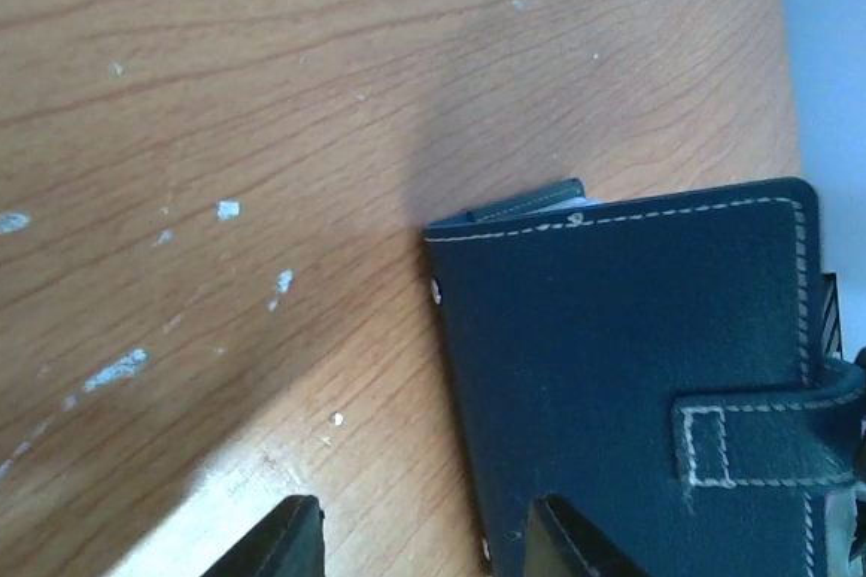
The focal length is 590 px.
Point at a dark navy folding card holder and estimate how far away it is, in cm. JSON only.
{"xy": [643, 371], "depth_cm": 12.5}
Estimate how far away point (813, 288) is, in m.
0.108
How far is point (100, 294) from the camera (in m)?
0.093
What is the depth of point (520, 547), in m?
0.150
